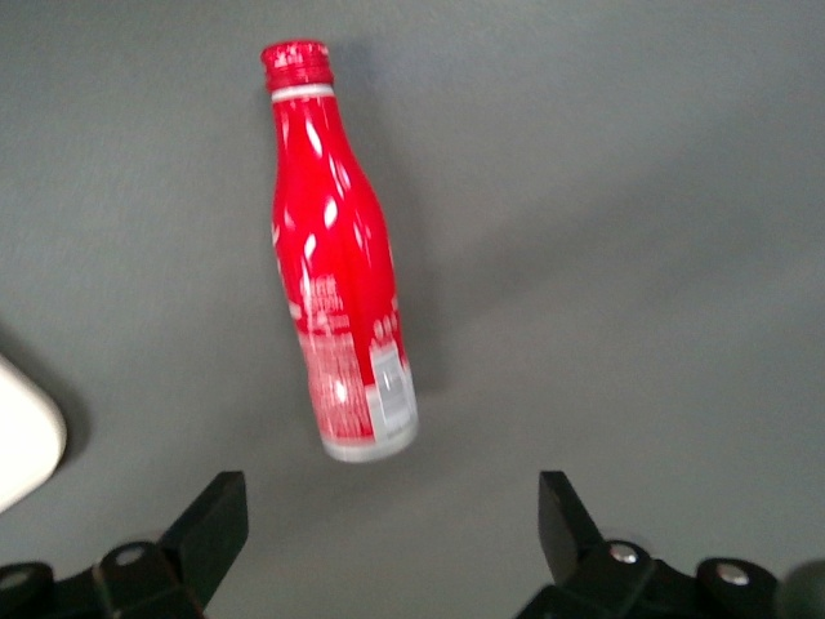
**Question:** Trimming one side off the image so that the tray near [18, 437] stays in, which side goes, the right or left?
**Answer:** right

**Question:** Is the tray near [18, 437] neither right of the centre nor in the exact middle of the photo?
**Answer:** yes

